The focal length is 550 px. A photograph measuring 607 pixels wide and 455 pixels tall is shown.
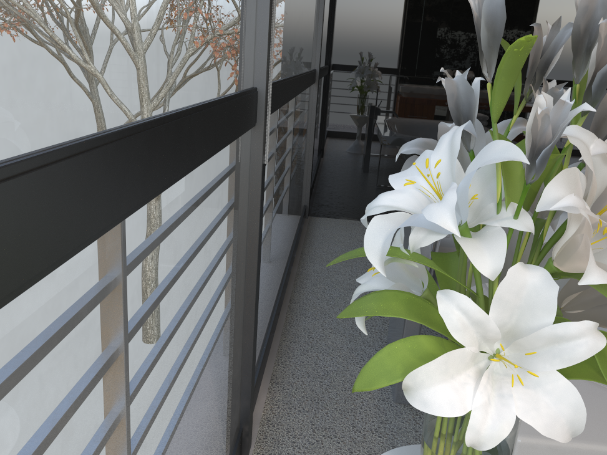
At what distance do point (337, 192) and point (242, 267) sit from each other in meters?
2.11

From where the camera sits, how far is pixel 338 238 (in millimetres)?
3742

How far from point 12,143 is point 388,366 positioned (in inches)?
69.1

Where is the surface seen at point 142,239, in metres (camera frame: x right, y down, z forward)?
(-0.49, 0.03, 1.67)

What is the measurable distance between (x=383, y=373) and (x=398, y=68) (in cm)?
347

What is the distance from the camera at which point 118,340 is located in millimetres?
3133

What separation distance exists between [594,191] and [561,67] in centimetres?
356

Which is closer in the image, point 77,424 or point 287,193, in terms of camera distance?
point 77,424

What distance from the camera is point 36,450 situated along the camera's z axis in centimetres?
317

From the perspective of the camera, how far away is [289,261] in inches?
117

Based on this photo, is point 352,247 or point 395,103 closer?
point 352,247

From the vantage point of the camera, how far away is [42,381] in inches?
69.0

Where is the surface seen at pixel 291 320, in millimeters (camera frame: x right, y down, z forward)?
(-57, 427, 2538)

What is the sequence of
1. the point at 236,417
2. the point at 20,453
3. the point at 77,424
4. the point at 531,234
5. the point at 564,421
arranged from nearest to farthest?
the point at 564,421 → the point at 531,234 → the point at 77,424 → the point at 236,417 → the point at 20,453

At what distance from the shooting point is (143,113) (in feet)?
25.9

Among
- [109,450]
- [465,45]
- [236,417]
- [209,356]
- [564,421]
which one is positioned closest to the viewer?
[564,421]

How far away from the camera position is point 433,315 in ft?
2.43

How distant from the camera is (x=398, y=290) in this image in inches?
29.7

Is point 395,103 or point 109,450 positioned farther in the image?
point 395,103

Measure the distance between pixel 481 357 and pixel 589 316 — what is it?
220 millimetres

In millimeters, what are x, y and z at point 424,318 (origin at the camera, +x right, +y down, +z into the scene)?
(159, 120, 727)

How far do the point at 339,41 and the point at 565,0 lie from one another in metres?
1.50

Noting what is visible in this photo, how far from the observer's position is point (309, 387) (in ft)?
6.69
